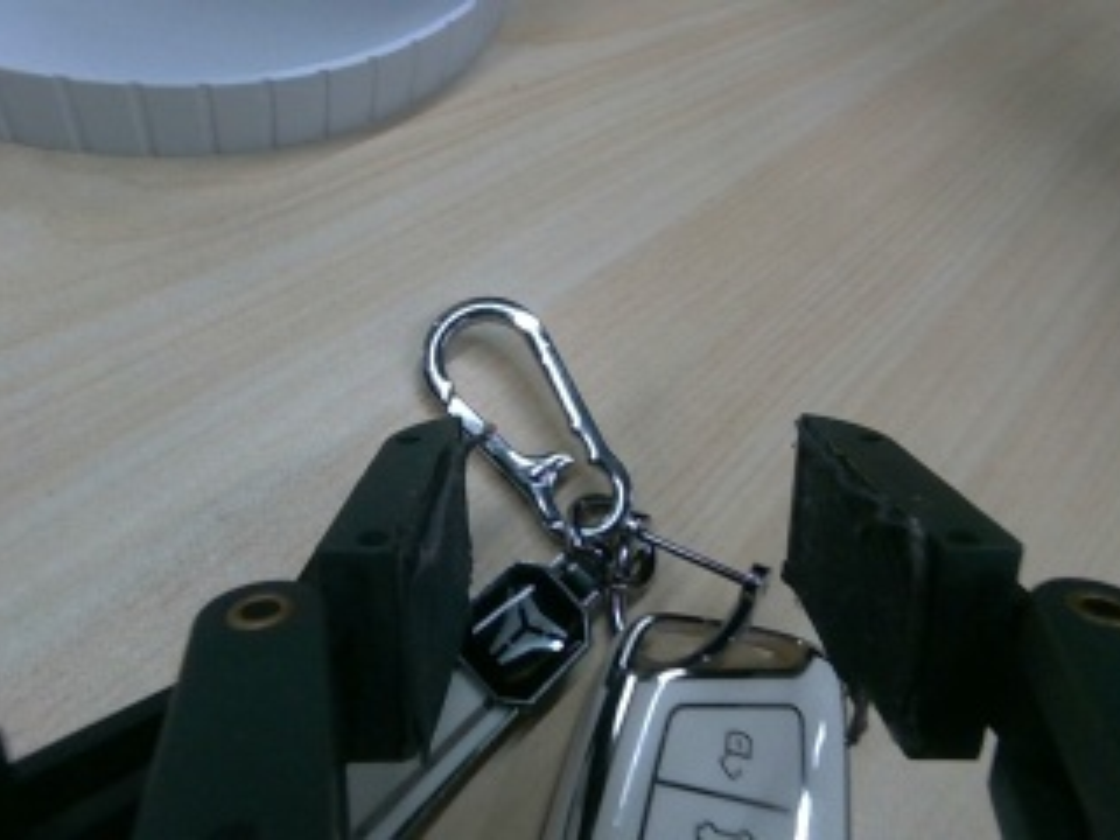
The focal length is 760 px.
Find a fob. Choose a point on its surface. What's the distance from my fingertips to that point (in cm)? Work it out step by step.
Where the fingertips would meet: at (635, 470), depth ≈ 11.4 cm
Fob: at (708, 761), depth ≈ 9.6 cm
Ahead = object depth − fingertip depth = 9.6 − 11.4 = -1.8 cm
Right of the fingertips ≈ 0.8 cm
Down from the fingertips ≈ 3.6 cm
Total distance = √(ahead² + right² + down²) = √((-1.8)² + 0.8² + 3.6²) = 4.1 cm
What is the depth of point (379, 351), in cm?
12.5
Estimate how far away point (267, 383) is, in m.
0.12
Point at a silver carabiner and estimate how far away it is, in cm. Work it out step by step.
Location: (530, 470)
Edge pixels: (453, 312), (616, 530)
Size in pixels = √((616 − 453)² + (530 − 312)²) = 272 px
True size ≈ 4.5 cm
Depth = focal length × true size / size in pixels = 760 × 4.5 / 272 = 12.6 cm
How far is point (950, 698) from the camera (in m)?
0.07
